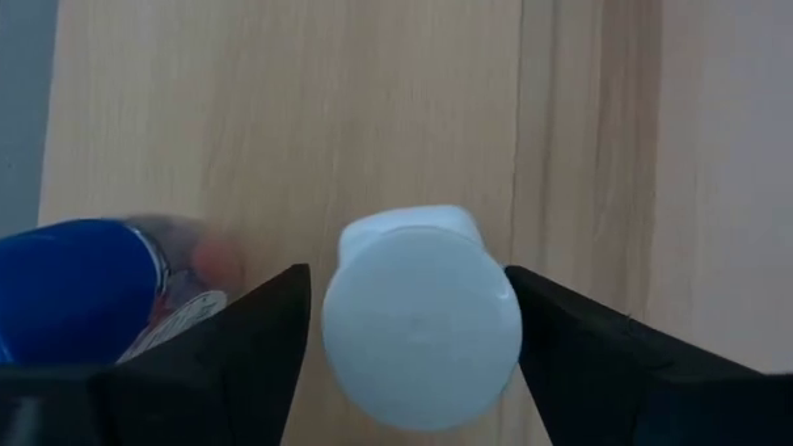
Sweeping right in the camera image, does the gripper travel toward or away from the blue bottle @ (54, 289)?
away from

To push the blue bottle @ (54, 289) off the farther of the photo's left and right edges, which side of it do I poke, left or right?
left

